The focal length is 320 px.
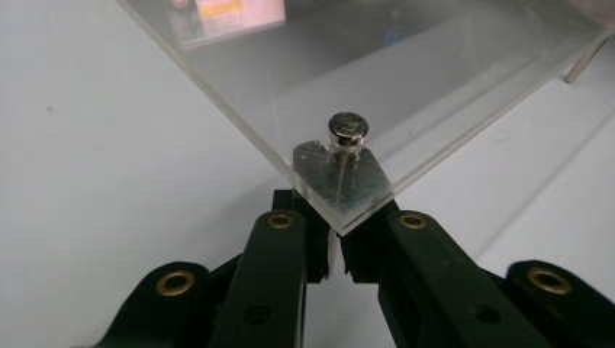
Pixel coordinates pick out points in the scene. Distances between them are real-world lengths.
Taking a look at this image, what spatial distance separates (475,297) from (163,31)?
186 millimetres

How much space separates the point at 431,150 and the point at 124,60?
15.9 cm

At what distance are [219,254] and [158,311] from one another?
59 mm

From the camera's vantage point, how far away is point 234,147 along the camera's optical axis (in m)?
0.137

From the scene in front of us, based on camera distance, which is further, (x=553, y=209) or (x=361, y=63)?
(x=361, y=63)

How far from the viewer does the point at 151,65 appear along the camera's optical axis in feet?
0.511

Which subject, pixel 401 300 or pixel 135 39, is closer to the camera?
pixel 401 300

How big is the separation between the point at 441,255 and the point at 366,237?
0.065 ft

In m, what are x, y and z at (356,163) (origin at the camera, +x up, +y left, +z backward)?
(0.003, -0.014, -0.086)

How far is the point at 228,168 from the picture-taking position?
131mm

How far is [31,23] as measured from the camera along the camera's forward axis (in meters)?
0.157

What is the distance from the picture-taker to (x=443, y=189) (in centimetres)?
14.5

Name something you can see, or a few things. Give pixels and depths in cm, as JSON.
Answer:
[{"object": "round cap", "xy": [347, 134], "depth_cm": 8.0}]

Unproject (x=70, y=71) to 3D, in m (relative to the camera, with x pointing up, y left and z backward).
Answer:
(0.047, 0.110, -0.145)

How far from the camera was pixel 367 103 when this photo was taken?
165 millimetres

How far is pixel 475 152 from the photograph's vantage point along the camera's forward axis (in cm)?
16.1

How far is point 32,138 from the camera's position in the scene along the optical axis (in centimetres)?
12.4

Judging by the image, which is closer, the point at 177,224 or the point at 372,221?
the point at 372,221
